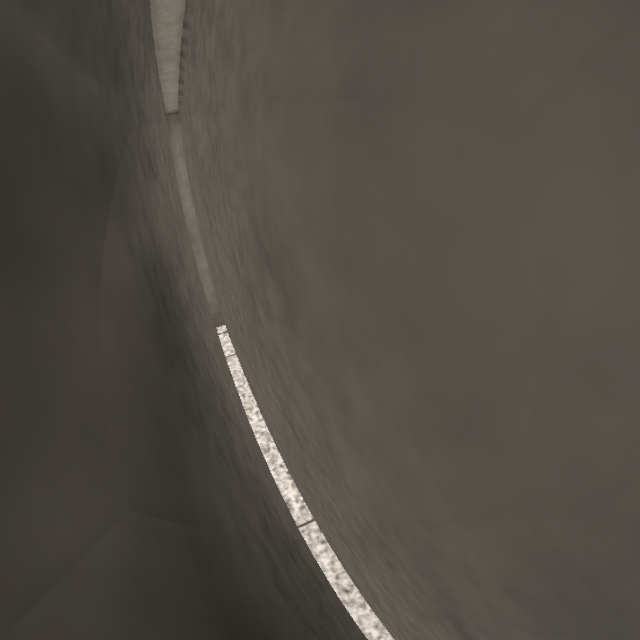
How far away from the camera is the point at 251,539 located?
0.750ft

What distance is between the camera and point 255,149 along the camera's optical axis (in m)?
0.278

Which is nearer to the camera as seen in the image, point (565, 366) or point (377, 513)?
point (565, 366)

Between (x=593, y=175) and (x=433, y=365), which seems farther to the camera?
(x=433, y=365)

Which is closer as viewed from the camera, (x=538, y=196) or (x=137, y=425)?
(x=538, y=196)

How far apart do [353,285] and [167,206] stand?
0.794 m

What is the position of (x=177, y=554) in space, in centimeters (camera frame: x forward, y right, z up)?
(8.1, -6.3, -10.3)

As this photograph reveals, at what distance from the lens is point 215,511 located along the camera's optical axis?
0.566ft

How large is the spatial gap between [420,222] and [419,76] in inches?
2.52

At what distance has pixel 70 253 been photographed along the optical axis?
89 millimetres

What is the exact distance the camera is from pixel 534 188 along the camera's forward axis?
6.0 centimetres

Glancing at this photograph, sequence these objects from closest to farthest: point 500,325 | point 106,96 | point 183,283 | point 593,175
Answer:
point 593,175 < point 500,325 < point 106,96 < point 183,283

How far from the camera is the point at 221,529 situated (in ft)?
0.526

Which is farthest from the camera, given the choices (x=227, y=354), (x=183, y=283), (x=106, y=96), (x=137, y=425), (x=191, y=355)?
(x=227, y=354)

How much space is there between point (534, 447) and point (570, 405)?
0.093 feet

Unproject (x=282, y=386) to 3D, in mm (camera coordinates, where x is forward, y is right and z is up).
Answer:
(636, -87, -155)

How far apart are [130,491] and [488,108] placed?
7.35 inches

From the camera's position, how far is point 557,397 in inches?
2.80

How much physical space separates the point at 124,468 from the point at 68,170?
0.474ft

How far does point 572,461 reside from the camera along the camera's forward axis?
6.5cm

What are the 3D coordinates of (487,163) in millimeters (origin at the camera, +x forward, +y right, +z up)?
(71, 56, 52)

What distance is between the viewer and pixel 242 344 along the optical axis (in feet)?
5.038

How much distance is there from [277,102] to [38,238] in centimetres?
21.2
